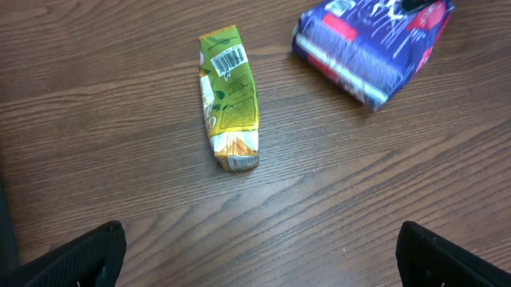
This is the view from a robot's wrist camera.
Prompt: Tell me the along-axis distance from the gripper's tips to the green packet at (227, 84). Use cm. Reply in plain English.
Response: Projected onto the approach axis, the distance from the fingertips to the green packet at (227, 84) comes to 16.8cm.

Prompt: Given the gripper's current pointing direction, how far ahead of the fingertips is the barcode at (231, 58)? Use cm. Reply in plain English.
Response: Along where the gripper points, the separation between its tips and the barcode at (231, 58) is 17.9cm.

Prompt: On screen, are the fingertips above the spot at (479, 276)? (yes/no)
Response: Yes.

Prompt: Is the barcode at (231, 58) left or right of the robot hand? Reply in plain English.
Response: For alignment with the barcode at (231, 58), the direction of travel is left.

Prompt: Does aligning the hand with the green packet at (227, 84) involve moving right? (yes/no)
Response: no

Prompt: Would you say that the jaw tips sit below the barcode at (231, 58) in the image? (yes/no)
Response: Yes.

